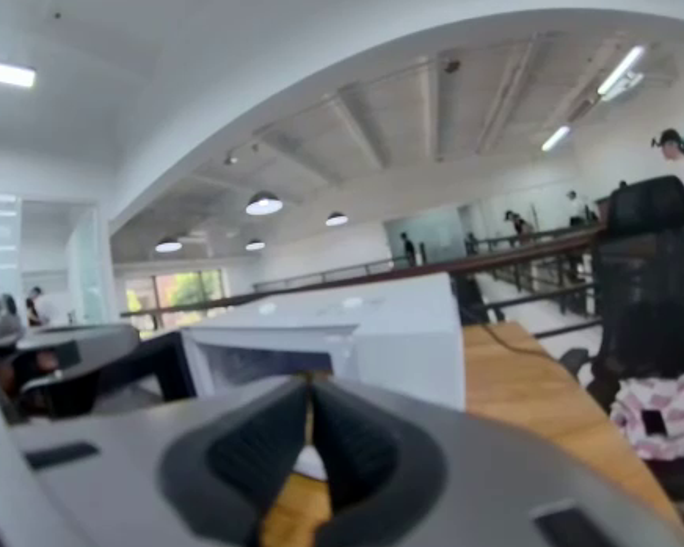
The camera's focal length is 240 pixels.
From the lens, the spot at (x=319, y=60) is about 1.02 m away.
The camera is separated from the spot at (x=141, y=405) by 0.26 m.
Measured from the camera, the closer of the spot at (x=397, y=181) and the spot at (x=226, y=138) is the spot at (x=226, y=138).
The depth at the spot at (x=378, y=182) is 5.04 m.
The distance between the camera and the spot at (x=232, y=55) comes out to 1.23 m.
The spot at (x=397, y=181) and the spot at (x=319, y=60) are 4.20 m apart.
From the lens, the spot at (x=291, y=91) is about 1.14 m away.
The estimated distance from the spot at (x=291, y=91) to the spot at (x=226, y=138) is 0.59 m.
